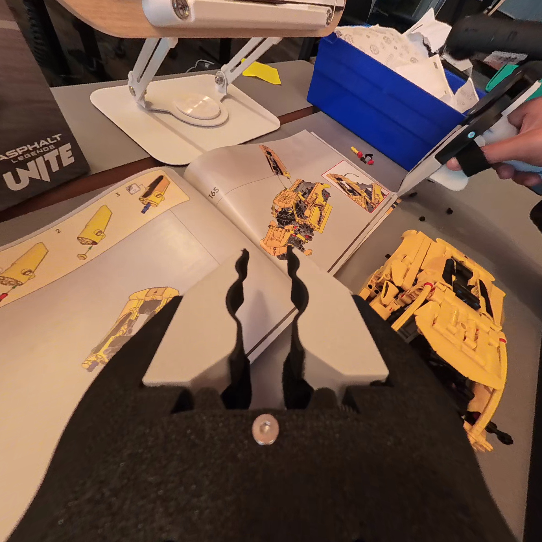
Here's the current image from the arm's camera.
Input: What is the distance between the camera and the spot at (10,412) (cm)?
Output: 13.1 cm, roughly.
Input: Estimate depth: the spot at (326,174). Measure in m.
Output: I'd estimate 0.338 m.
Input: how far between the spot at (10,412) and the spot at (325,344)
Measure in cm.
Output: Best guess: 18.6 cm.
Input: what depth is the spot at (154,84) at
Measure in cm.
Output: 33.1 cm from the camera.
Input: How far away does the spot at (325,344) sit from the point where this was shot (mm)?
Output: Maybe 73 mm.
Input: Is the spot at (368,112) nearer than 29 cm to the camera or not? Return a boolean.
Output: False
